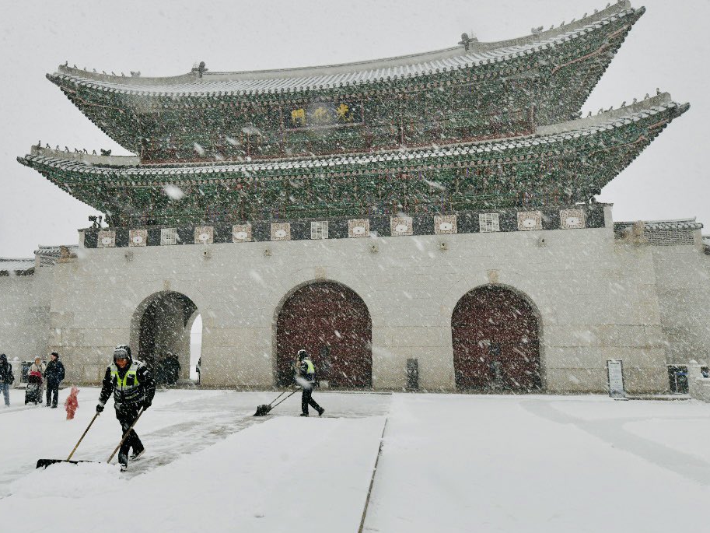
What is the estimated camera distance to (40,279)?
18.2 m

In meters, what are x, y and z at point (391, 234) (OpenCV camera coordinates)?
(0.98, -0.94, 16.53)

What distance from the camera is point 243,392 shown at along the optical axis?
15.3 meters

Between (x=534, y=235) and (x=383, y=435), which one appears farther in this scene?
(x=534, y=235)

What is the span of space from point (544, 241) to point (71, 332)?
14.2 meters

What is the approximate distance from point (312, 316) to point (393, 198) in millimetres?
4433

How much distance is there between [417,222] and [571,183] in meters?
4.32

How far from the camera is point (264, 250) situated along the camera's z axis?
1654 cm

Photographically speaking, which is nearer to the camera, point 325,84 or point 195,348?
point 325,84

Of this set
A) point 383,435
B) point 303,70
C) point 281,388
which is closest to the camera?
point 383,435

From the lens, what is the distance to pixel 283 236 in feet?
54.5

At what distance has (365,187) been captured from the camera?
1672cm

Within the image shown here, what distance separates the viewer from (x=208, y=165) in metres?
16.5

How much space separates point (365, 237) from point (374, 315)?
229 centimetres

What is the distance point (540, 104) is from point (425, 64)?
429 centimetres

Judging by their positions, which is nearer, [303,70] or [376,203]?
[376,203]

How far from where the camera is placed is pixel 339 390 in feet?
54.4

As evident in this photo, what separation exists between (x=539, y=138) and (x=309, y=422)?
10289mm

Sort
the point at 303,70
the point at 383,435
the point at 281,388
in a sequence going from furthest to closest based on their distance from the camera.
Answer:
the point at 303,70, the point at 281,388, the point at 383,435

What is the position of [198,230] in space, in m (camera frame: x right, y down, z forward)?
(-4.89, -1.12, 16.66)

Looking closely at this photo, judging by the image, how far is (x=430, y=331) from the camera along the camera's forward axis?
638 inches

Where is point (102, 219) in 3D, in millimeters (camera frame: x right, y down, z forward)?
(-8467, -1592, 17278)

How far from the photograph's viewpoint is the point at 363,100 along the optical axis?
17.8 metres
